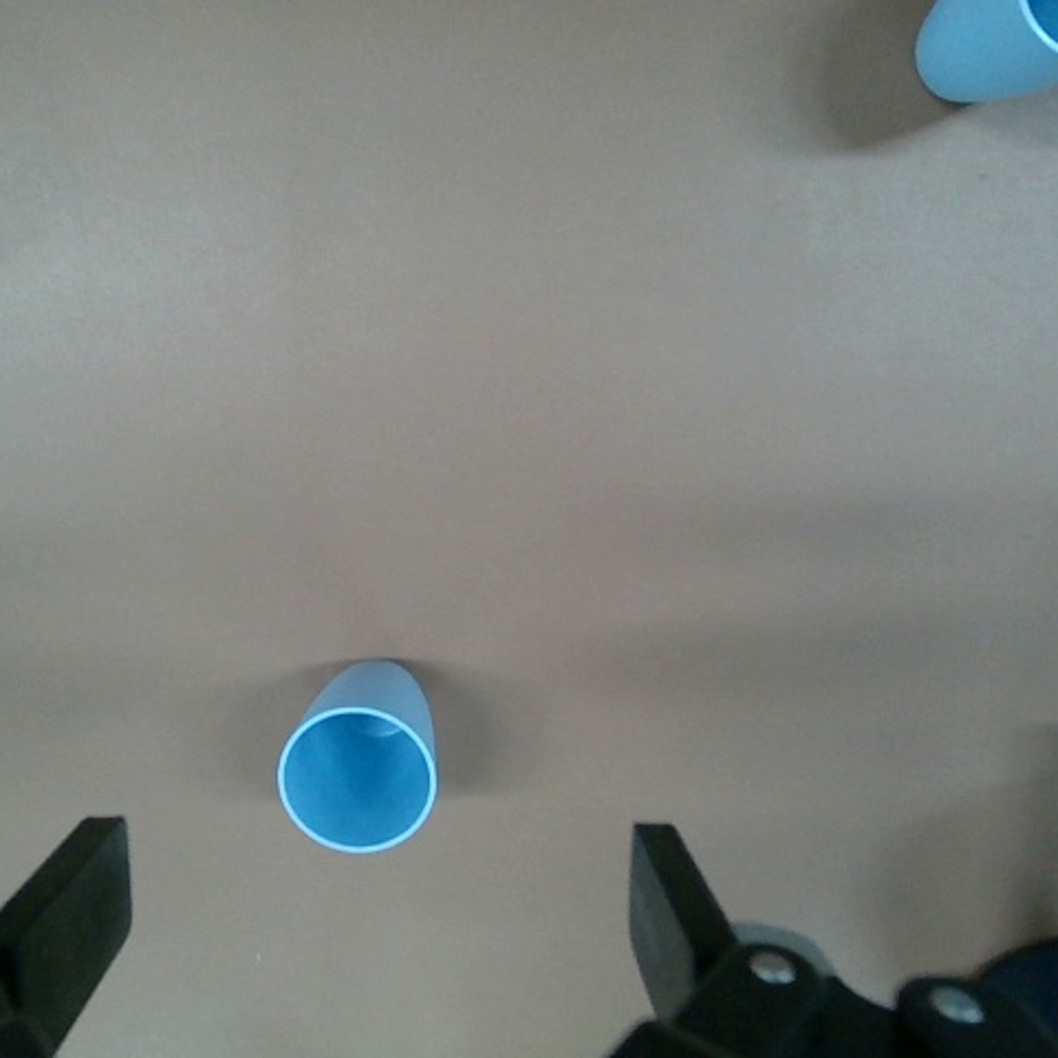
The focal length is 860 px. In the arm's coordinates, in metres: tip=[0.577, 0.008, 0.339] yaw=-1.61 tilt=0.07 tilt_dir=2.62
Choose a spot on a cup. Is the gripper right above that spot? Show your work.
Cup: pixel (358, 770)
Where the gripper would land: (439, 528)
Error right in the image ≈ -0.048 m
Error up in the image ≈ -0.134 m
Image right, in the arm's axes = (cos(yaw), sin(yaw)) = (cos(-1.61), sin(-1.61)) = (-0.039, -0.999)
Image up, in the arm's axes = (-sin(yaw), cos(yaw)) = (0.999, -0.039)
Move = error right × image right + error up × image up = -0.048 × (-0.039, -0.999) + (-0.134) × (0.999, -0.039) = (-0.132, 0.053) m
Goal = tip + move = (0.577, 0.008) + (-0.132, 0.053) = (0.445, 0.061) m
Distance to move = √((-0.132)² + 0.053²) = 0.142 m
Lined up (within 0.02 m)? 0.142 ≥ 0.02, so no
